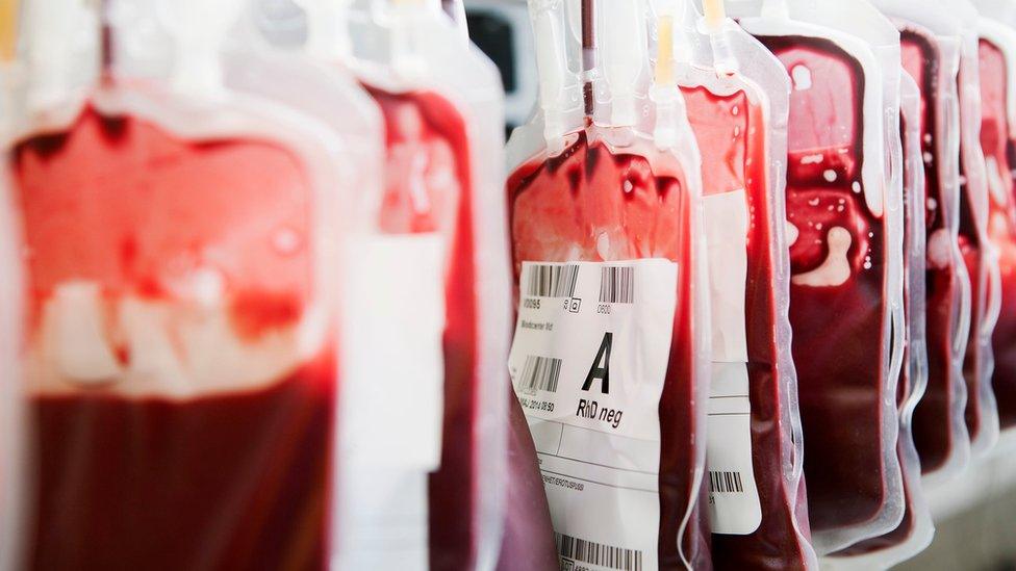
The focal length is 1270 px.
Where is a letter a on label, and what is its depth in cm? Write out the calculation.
Pixel: (605, 366)
Opposite edges: (588, 389), (609, 332)
Apparent span = √((609 - 588)² + (389 - 332)²) = 61 px
Actual span ≈ 1.9 cm
Depth = focal length × actual span / apparent span = 1270 × 1.9 / 61 = 39.6 cm
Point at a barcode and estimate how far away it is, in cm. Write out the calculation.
Pixel: (598, 553)
Opposite edges: (554, 541), (641, 564)
Apparent span = √((641 - 554)² + (564 - 541)²) = 90 px
Actual span ≈ 2.8 cm
Depth = focal length × actual span / apparent span = 1270 × 2.8 / 90 = 39.5 cm
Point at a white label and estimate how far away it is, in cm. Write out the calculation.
Pixel: (728, 371)
Opposite edges: (725, 193), (731, 534)
Apparent span = √((731 - 725)² + (534 - 193)²) = 341 px
Actual span ≈ 10.7 cm
Depth = focal length × actual span / apparent span = 1270 × 10.7 / 341 = 39.9 cm
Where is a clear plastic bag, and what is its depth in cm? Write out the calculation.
Pixel: (915, 363)
Opposite edges: (894, 563), (915, 84)
Apparent span = √((915 - 894)² + (563 - 84)²) = 479 px
Actual span ≈ 17.0 cm
Depth = focal length × actual span / apparent span = 1270 × 17.0 / 479 = 45.1 cm
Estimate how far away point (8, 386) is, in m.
0.300
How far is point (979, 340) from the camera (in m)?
0.509
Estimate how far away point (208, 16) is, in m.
0.306
